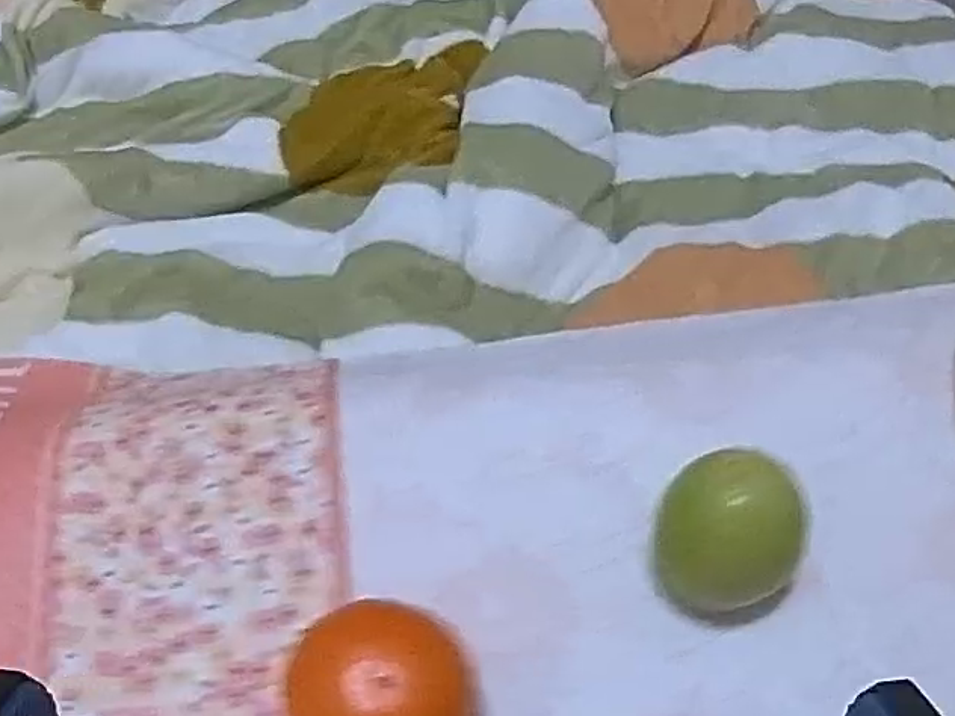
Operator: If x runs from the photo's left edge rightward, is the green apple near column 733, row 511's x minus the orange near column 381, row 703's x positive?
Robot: yes
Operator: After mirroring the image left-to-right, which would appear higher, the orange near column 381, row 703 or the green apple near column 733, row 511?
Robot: the green apple
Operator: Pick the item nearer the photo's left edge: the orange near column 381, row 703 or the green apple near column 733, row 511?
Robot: the orange
